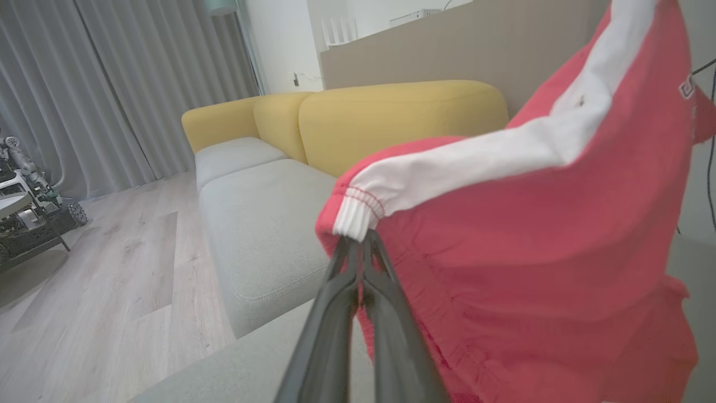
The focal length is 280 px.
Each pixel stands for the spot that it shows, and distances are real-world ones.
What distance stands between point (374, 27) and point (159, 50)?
220.0 centimetres

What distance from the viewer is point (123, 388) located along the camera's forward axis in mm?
762

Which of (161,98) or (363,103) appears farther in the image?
(161,98)

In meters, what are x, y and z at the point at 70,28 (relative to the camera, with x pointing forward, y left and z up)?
(2.103, 2.384, 1.361)

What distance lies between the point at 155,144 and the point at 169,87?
21.96 inches

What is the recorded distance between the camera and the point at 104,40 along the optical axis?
7.356ft

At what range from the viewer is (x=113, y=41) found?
89.55 inches

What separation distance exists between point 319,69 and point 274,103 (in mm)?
371

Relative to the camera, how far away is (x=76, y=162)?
232.5 cm

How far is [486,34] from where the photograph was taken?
767 millimetres

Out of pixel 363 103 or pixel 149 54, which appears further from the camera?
pixel 149 54

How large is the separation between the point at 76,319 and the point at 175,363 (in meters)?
0.623

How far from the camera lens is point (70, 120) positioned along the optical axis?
2.237 m

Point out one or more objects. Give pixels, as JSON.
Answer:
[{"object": "white waistband", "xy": [475, 163]}]

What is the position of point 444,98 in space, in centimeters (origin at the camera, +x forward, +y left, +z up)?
(71.4, -23.1, 24.7)

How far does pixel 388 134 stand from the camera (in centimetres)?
87.2

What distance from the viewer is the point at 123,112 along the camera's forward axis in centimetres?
242.3

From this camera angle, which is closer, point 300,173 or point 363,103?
point 363,103
